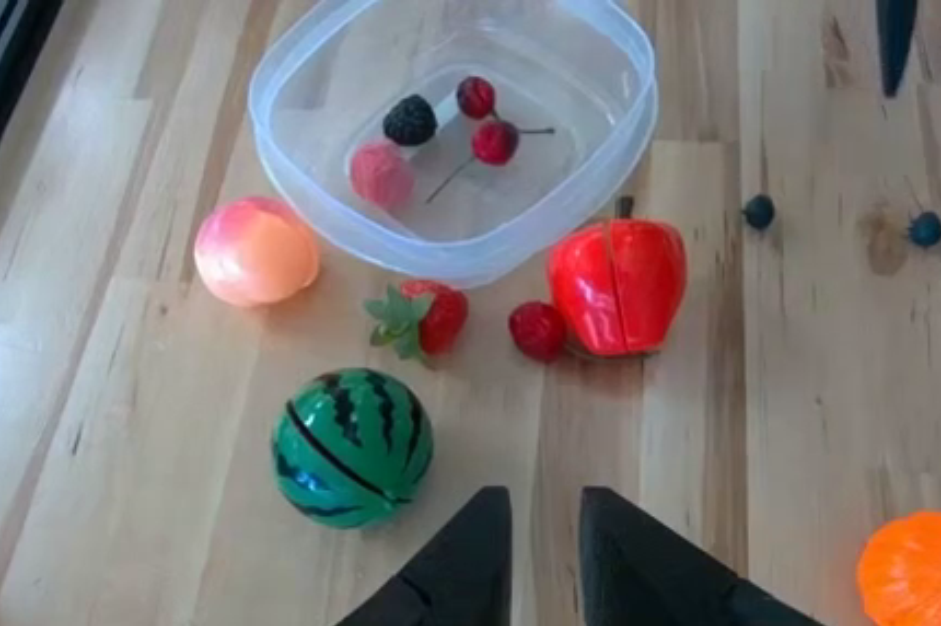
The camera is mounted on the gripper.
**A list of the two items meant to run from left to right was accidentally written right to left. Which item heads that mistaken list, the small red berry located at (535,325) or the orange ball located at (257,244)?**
the small red berry

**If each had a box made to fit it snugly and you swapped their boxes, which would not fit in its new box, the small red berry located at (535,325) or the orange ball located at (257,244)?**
the orange ball

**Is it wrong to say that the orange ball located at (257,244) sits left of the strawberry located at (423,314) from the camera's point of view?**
no

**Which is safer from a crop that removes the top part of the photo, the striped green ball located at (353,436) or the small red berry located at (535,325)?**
the striped green ball

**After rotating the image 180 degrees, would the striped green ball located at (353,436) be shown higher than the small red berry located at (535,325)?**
yes

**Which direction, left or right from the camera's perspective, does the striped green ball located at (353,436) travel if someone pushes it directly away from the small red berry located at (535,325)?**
left

